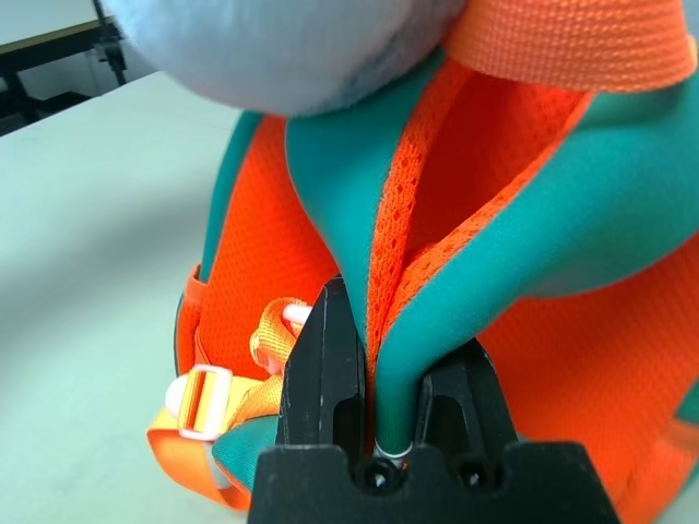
I need the actual distance from point <294, 15> to point <587, 173>, not the on-screen one. Measure in meters.

0.058 m.

Measure the backpack located at <568, 218> to point <572, 25>, straight line. Measure in meters.

0.032 m.

